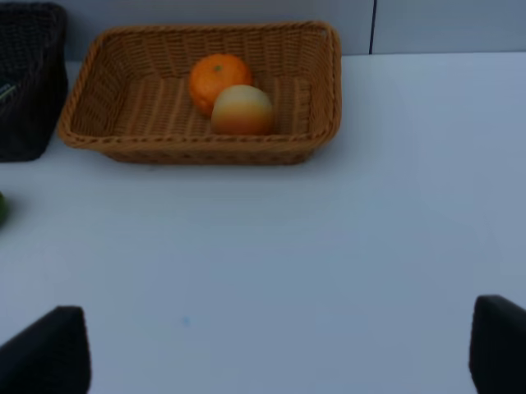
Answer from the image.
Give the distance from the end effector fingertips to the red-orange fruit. 40.3 cm
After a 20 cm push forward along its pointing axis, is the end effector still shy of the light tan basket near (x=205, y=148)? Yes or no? Yes
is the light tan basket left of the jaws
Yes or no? Yes
